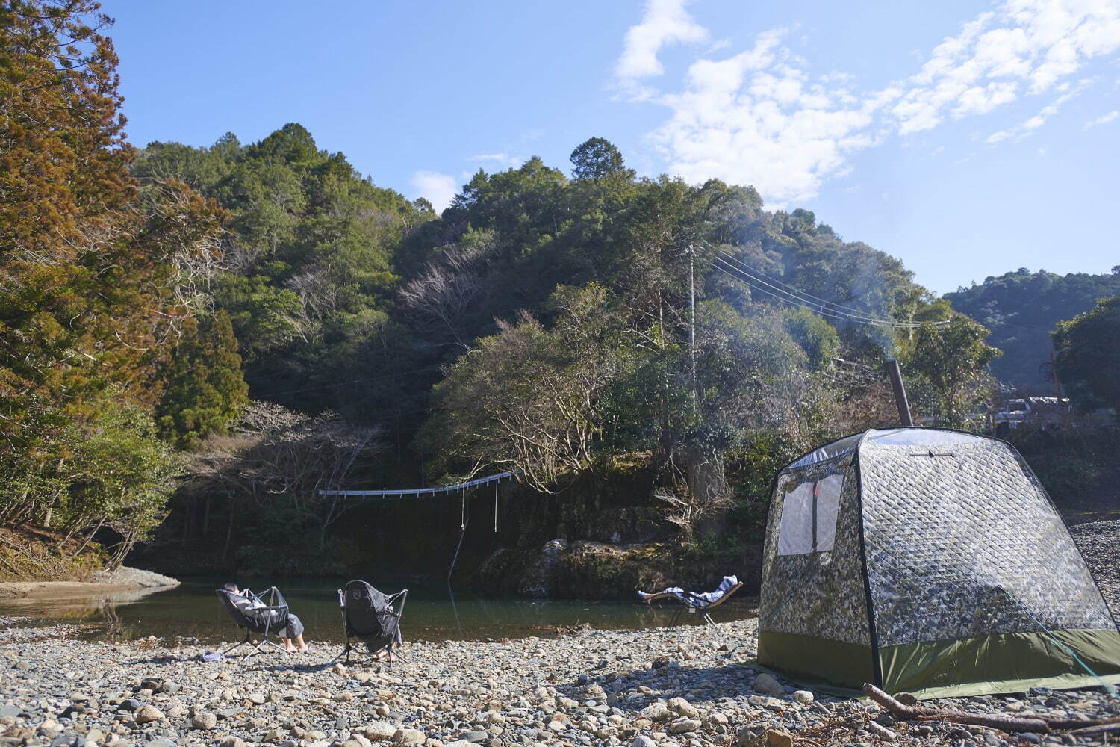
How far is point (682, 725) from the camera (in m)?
3.928
